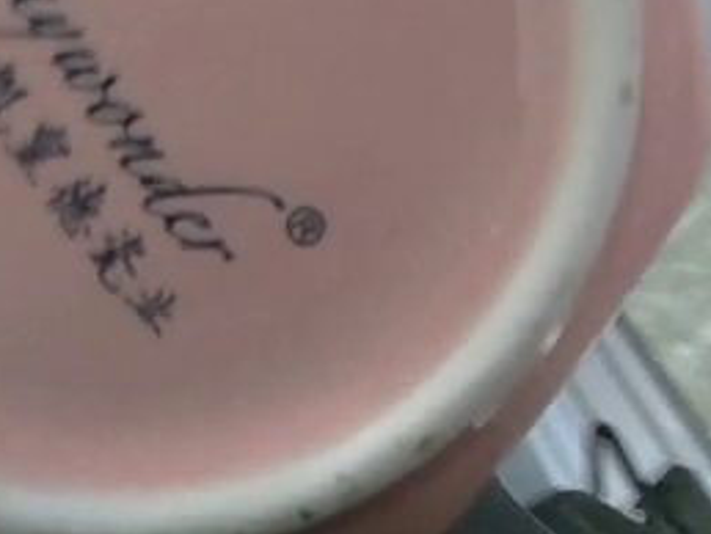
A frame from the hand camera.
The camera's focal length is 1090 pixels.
Measured from the camera, the spot at 180,295 is 0.084 metres away.
Measured from the camera, the spot at 210,78 is 0.082 metres away.
Measured from the camera, the spot at 235,199 is 0.084 metres away.
Measured from the camera, the spot at 497,194 is 0.086 metres away.
Measured from the camera, the spot at 643,488 is 0.581 metres away.
Measured from the camera, the spot at 310,39 is 0.083 metres away.
